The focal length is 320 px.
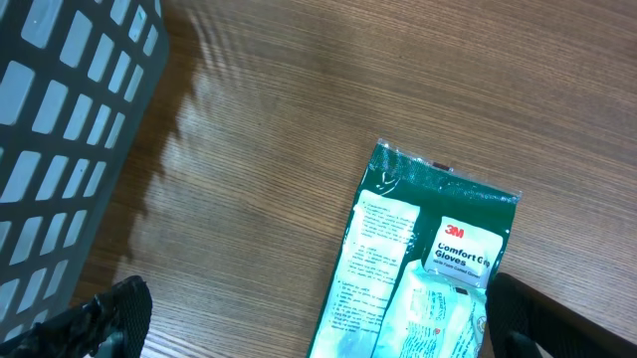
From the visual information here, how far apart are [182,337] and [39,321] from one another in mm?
99

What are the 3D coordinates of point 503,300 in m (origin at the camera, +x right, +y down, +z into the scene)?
(0.048, 0.032, 0.084)

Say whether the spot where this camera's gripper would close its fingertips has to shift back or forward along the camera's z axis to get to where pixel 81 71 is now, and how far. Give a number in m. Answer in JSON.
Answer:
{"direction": "forward", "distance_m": 0.074}

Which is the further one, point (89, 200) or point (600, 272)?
point (600, 272)

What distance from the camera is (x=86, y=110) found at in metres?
0.19

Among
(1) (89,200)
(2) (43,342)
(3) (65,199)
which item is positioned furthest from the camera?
(1) (89,200)

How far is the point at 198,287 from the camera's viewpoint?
27.3 centimetres

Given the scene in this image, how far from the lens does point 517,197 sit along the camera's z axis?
28.6 centimetres

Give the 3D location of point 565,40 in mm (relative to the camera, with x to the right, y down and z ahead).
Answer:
(231, -131, 300)

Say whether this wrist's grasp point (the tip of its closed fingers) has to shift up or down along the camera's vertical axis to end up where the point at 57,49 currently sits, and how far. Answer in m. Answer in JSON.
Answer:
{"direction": "up", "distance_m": 0.094}

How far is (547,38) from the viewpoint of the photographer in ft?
0.98

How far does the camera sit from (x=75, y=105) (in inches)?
6.88

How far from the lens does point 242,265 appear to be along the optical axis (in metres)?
0.28

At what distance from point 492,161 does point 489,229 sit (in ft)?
0.20

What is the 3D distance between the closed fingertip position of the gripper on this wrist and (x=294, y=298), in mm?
194

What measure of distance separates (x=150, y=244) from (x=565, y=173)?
1.228ft

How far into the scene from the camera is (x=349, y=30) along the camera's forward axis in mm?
292

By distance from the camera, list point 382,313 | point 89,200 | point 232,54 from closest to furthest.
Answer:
point 89,200 → point 382,313 → point 232,54

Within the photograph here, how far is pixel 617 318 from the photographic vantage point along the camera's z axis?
287 mm

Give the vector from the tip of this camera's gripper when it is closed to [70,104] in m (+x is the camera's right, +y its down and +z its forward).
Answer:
(-0.132, -0.074, 0.075)

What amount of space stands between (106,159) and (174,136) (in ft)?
0.19

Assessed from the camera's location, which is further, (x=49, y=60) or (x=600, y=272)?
(x=600, y=272)

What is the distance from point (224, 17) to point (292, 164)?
0.15m

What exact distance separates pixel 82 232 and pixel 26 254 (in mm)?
59

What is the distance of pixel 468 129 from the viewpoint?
291mm

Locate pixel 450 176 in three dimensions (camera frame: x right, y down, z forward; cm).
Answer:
(11.4, -0.3, 28.0)

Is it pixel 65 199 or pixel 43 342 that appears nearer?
pixel 43 342
